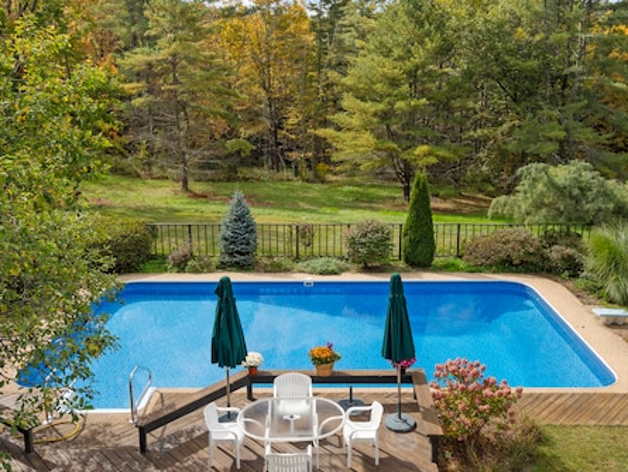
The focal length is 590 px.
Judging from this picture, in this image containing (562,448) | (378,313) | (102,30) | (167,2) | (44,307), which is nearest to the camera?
(44,307)

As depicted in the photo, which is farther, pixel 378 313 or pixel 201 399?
pixel 378 313

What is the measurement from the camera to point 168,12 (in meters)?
25.8

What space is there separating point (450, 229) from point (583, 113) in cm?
1151

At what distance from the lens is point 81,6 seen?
85.6ft

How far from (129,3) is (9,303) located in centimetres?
3181

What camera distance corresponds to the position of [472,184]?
2834 cm

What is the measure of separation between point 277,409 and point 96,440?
2.38m

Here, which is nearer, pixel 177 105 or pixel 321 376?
pixel 321 376

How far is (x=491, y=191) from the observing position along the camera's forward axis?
28478mm

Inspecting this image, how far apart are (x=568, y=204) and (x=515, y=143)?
32.6 feet

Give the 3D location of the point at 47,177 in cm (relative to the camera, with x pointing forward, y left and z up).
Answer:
(587, 266, 59)

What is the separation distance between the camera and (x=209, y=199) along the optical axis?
26238 millimetres

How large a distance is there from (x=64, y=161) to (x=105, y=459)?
3494 mm

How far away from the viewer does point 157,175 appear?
103 feet

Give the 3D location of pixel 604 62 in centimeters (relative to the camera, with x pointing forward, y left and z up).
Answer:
(2459, -1228, 731)

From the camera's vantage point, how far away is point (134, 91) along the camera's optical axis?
27.6 m

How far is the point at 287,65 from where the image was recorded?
32.8 m

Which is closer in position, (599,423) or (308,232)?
(599,423)

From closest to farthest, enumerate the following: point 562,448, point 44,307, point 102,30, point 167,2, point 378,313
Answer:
point 44,307 < point 562,448 < point 378,313 < point 167,2 < point 102,30

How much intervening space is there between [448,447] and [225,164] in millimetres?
26631

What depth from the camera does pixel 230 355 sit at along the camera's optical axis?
7646mm

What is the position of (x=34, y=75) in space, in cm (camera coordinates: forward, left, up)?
(643, 306, 176)
